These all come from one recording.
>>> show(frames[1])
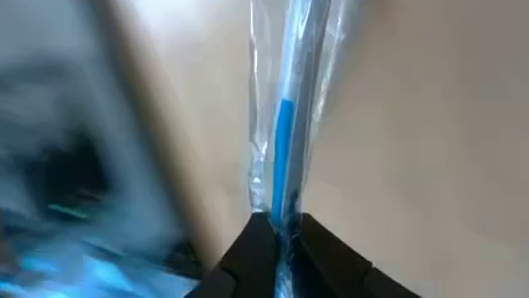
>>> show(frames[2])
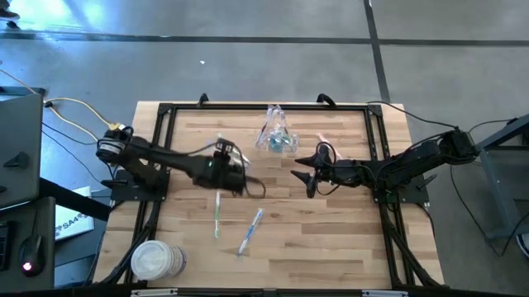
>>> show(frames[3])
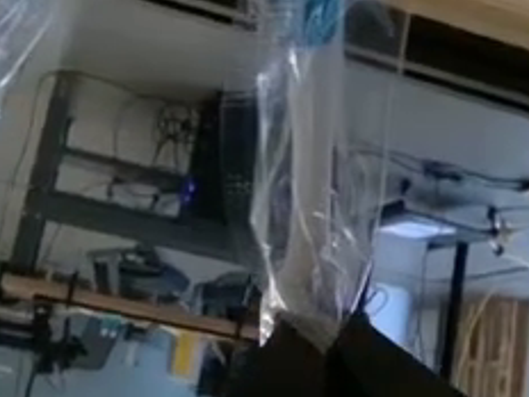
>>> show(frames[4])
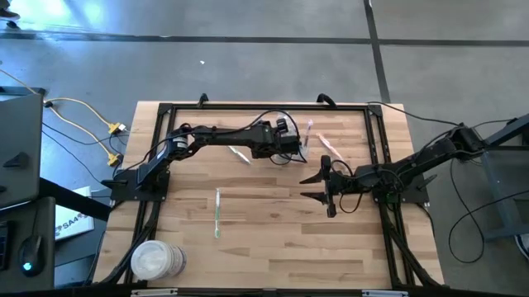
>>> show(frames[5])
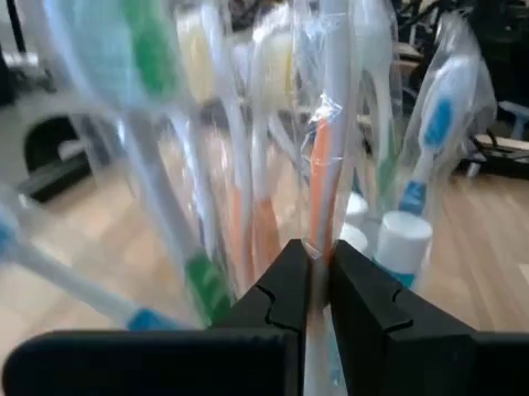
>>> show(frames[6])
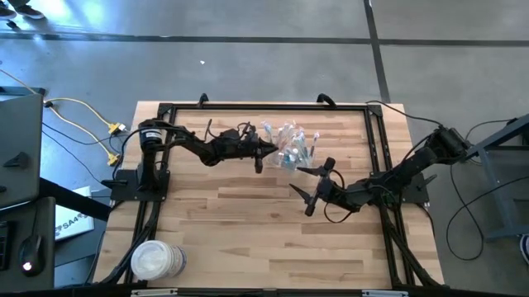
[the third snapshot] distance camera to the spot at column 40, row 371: 3.115 m
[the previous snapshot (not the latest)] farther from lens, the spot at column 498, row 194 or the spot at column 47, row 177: the spot at column 498, row 194
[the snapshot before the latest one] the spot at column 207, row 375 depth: 0.035 m
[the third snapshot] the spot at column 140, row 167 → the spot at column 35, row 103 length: 0.534 m
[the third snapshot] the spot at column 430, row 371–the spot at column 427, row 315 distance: 4.167 m
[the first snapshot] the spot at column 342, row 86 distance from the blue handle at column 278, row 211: 0.144 m
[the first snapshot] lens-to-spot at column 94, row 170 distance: 0.398 m
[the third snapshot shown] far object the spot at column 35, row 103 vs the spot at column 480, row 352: the spot at column 480, row 352
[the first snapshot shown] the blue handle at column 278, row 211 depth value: 0.101 m
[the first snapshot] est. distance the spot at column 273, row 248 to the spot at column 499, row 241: 0.167 m
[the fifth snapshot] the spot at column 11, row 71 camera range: 3.273 m
